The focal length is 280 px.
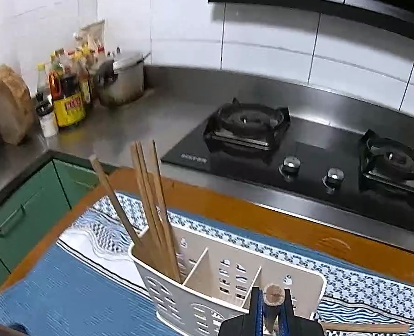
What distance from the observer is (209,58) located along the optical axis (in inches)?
40.81

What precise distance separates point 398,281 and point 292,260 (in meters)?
0.190

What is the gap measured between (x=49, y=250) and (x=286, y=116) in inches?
28.42

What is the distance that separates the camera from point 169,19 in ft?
3.343

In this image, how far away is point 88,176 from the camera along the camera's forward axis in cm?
82.3

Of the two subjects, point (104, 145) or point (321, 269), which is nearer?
point (321, 269)

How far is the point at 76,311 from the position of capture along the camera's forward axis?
36.1cm

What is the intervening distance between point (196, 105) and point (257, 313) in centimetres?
98.4

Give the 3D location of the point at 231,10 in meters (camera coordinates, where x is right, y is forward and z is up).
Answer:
(0.055, 0.901, 0.568)

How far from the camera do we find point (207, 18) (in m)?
0.954

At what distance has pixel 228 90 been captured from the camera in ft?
3.412

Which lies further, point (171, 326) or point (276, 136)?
point (276, 136)

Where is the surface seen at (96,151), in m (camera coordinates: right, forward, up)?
(-0.332, 0.808, 0.060)

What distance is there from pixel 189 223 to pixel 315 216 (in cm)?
25.7

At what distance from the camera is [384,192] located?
601mm

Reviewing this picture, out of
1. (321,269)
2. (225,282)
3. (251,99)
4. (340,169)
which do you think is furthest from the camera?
(251,99)

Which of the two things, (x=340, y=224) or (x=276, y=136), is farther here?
(x=276, y=136)

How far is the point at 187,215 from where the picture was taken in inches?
20.60

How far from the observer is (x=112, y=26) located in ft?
3.750

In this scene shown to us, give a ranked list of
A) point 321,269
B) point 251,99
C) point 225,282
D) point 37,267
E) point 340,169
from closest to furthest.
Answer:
point 225,282, point 321,269, point 37,267, point 340,169, point 251,99

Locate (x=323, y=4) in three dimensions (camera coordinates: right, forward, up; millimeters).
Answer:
(310, 702, 516)

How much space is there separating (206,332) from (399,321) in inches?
11.32

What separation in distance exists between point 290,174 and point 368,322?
1.332 feet
